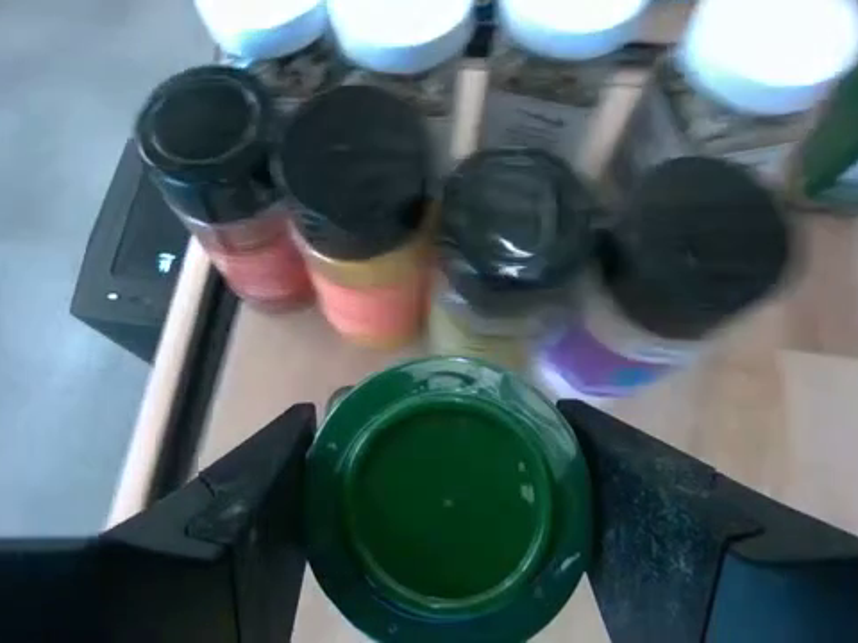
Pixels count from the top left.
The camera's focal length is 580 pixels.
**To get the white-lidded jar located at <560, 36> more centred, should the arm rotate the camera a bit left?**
No.

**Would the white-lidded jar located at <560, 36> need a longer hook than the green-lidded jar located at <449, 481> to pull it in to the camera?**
Yes.

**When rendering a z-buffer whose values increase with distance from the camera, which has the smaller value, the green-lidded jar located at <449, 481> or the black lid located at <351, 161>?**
The green-lidded jar.

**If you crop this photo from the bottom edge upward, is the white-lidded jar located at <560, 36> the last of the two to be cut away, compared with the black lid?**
Yes.

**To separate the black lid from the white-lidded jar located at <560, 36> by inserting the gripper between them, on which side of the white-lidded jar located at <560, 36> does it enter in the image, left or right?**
Left.

